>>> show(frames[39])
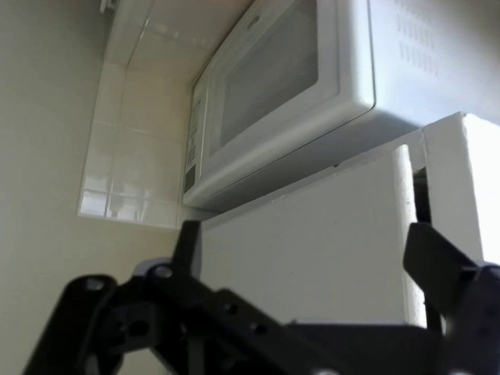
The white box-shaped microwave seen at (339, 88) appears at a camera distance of 42.4 cm.
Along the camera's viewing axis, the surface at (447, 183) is 30.8 cm out.
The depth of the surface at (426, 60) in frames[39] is 48.4 cm.
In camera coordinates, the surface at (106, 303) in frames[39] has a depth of 9.6 cm.
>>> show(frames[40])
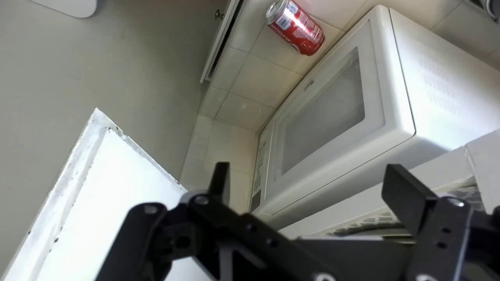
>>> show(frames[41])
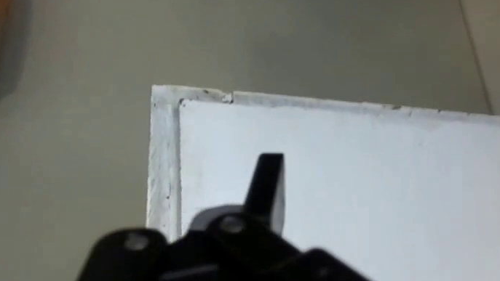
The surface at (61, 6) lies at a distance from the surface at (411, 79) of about 55.4 cm.
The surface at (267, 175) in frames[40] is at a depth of 75.3 cm.
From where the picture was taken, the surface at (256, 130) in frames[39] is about 56.0 cm away.
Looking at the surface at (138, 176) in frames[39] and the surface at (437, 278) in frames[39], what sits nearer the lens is the surface at (437, 278) in frames[39].
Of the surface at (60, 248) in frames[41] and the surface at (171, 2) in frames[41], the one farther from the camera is the surface at (171, 2) in frames[41].
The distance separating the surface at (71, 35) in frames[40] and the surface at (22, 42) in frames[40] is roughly 12.4 cm.
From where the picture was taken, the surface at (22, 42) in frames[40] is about 80.6 cm away.
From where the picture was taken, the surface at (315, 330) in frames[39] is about 8.8 cm away.
